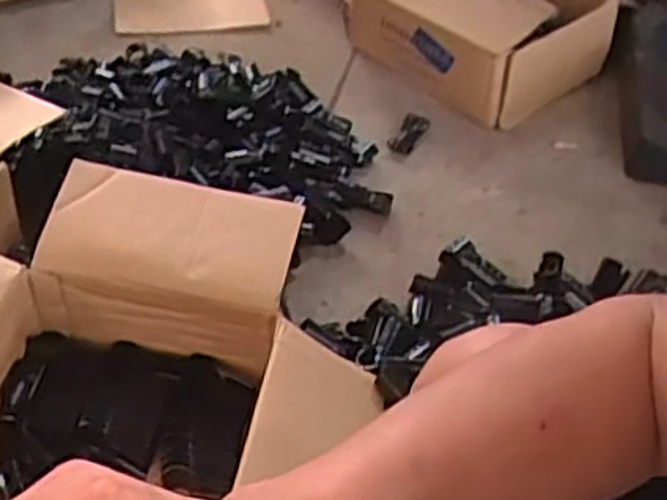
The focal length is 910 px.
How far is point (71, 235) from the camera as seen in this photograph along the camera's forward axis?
3.106ft

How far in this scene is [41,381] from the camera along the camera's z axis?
926 millimetres

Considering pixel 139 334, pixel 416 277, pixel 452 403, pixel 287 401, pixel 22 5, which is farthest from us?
pixel 22 5

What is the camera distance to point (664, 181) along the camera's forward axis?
140.5 centimetres

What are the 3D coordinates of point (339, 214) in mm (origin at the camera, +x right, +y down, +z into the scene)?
(7, -47, 1213)

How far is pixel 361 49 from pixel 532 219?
1.482 feet

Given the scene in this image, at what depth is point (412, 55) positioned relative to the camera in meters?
1.450

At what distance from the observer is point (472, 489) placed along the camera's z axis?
39.1 centimetres

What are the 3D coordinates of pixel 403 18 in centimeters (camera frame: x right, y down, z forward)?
(11.4, -37.7, 148.2)

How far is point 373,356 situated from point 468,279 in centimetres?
16.9

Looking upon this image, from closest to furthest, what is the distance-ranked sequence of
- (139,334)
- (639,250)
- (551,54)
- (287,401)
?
(287,401) < (139,334) < (639,250) < (551,54)

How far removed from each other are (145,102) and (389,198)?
35.8 centimetres

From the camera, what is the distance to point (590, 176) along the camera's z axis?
1388 millimetres

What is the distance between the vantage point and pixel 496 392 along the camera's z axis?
1.362 ft

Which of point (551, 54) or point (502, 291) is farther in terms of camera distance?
point (551, 54)

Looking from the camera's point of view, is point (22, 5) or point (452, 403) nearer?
point (452, 403)

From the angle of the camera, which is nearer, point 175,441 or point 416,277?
point 175,441

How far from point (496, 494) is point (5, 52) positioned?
54.15 inches

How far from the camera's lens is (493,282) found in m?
1.080

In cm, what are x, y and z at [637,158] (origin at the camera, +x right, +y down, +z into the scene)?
(46.8, -14.1, 140.3)

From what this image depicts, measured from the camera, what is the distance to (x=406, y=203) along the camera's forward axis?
125.8 cm

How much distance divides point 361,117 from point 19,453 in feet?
2.374

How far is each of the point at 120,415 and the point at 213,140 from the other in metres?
0.429
